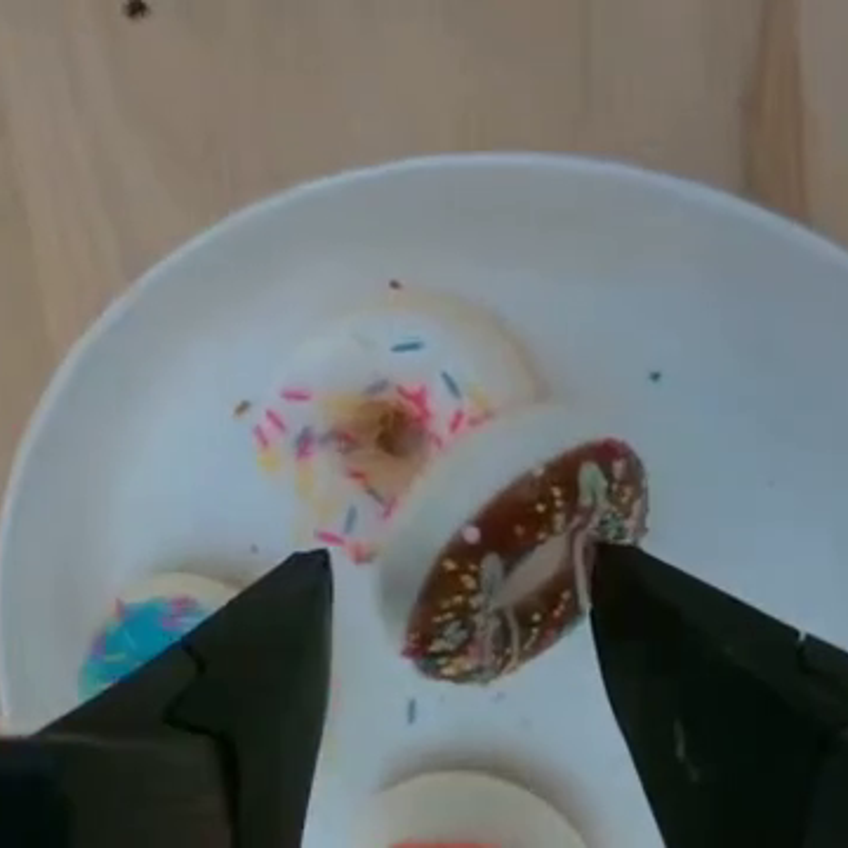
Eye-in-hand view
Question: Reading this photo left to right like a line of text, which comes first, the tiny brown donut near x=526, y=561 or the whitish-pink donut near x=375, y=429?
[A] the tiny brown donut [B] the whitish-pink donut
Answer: [B] the whitish-pink donut

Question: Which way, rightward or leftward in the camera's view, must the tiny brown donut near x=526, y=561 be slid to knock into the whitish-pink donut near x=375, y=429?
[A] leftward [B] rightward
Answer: [A] leftward

